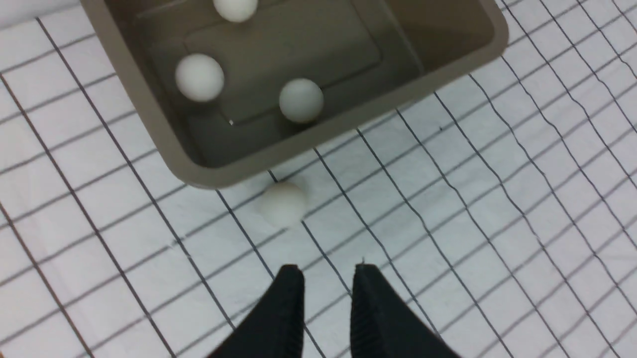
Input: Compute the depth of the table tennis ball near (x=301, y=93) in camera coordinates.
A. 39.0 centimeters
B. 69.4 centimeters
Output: A.
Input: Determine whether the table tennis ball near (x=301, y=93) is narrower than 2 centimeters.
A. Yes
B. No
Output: B.
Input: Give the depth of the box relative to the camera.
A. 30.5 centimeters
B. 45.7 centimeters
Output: B.
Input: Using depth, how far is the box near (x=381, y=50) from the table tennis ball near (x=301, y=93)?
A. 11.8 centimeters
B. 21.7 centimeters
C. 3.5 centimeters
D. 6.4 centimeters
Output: A.
